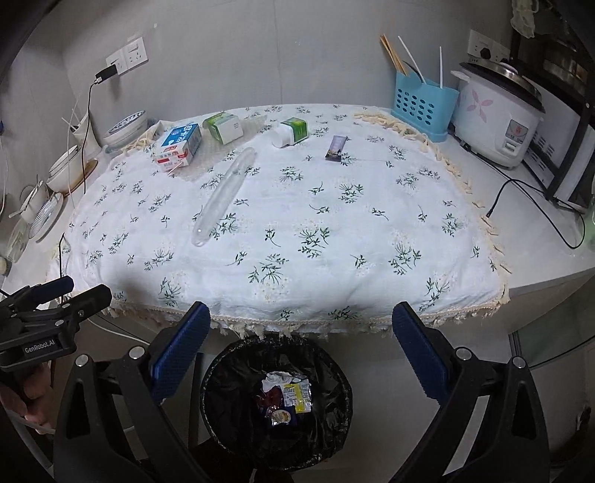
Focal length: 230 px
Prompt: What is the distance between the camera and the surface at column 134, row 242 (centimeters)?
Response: 28.2 centimeters

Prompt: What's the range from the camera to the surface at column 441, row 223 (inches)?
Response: 11.1 inches

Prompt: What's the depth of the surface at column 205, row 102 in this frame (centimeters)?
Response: 53.1 centimeters

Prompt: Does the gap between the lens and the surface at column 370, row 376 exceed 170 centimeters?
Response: No

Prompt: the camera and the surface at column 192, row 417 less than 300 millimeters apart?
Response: No

